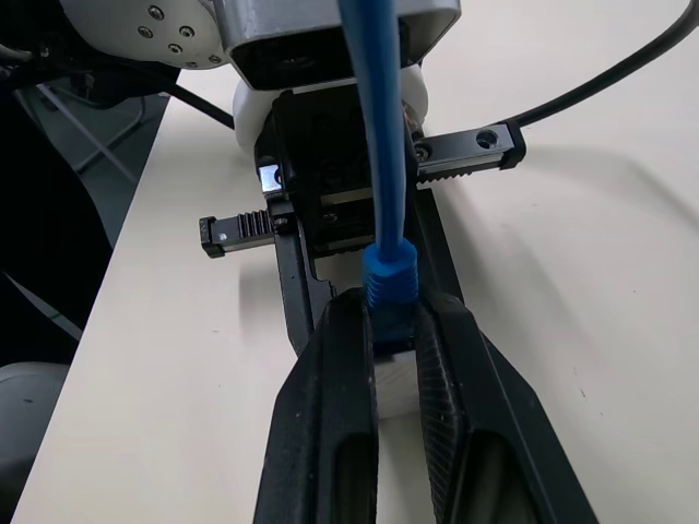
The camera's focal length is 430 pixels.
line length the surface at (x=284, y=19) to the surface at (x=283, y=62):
1.7 cm
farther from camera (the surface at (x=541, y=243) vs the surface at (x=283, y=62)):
the surface at (x=541, y=243)
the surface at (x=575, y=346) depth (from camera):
16.0 cm
